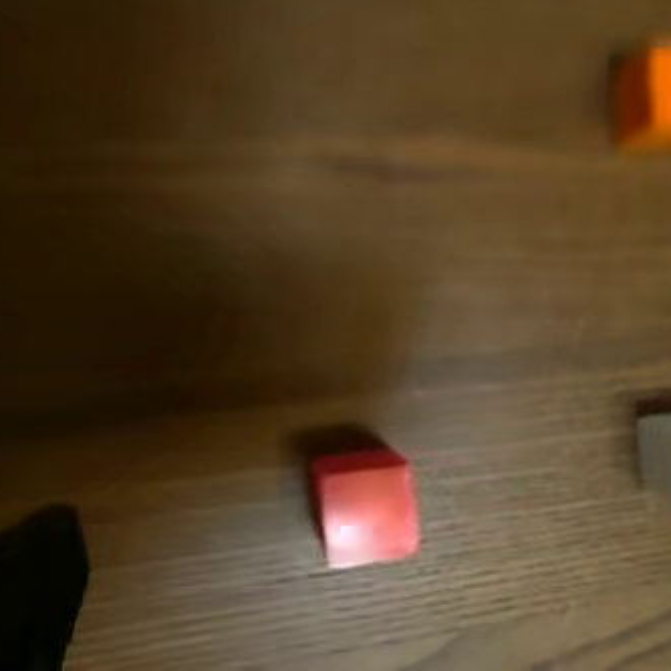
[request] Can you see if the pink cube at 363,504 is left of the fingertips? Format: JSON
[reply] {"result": true}
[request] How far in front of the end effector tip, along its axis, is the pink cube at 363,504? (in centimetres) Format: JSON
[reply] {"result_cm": 6.8}
